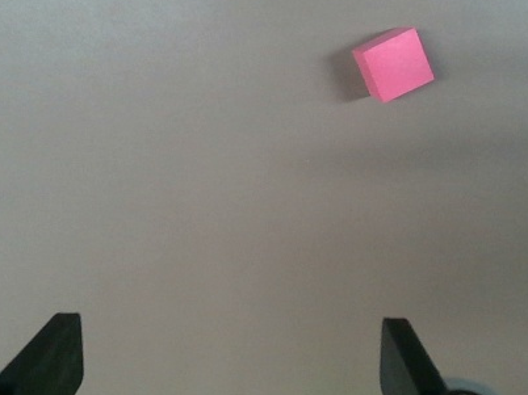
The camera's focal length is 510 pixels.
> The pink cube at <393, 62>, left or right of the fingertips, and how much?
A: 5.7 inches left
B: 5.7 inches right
B: 5.7 inches right
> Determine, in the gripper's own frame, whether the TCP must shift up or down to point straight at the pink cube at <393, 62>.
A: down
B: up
B: up
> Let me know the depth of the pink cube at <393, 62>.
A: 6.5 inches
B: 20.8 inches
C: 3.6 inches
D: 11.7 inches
B: 20.8 inches
